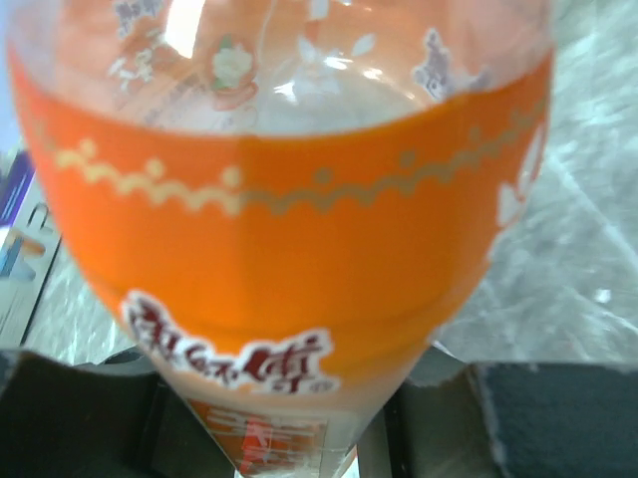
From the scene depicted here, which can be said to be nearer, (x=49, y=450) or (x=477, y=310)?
(x=49, y=450)

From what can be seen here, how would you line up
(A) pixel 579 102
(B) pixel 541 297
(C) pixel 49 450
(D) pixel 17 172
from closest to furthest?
(C) pixel 49 450 → (B) pixel 541 297 → (A) pixel 579 102 → (D) pixel 17 172

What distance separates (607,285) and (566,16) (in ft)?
0.657

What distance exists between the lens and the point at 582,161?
0.247 metres

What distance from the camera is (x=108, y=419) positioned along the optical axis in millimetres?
31

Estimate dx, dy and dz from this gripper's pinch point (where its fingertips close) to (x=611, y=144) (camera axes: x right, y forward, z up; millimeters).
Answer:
(192, 95, 79)

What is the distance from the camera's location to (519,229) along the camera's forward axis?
248 millimetres

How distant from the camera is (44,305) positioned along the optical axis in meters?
0.375

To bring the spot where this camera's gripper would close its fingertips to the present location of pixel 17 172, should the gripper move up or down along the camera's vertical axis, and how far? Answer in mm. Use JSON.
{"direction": "up", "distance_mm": 85}

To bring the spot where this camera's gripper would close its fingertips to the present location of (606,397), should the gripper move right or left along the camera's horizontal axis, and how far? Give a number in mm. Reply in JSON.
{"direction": "right", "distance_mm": 34}

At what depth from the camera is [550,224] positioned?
24.2 centimetres

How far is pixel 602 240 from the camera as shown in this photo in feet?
0.751

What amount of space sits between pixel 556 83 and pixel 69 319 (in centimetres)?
44.6

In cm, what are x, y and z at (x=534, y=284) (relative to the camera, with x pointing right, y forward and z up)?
(13.1, 23.4, -2.6)

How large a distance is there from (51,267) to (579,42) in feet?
1.628

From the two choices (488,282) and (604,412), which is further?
(488,282)

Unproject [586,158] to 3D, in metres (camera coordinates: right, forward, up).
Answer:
(0.172, 0.247, 0.053)

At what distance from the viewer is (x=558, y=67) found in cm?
27.2

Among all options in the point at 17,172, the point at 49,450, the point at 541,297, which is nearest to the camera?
the point at 49,450

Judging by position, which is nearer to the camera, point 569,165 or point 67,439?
point 67,439

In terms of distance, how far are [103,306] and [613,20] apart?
0.459 m

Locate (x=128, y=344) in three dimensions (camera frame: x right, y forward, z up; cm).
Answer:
(-15.9, 32.5, -8.6)

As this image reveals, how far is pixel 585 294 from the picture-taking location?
8.80 inches

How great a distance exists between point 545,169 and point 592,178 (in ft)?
0.088

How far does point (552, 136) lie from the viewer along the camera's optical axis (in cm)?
25.8

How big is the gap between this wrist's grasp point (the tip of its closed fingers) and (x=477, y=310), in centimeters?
14.1

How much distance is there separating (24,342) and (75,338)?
65mm
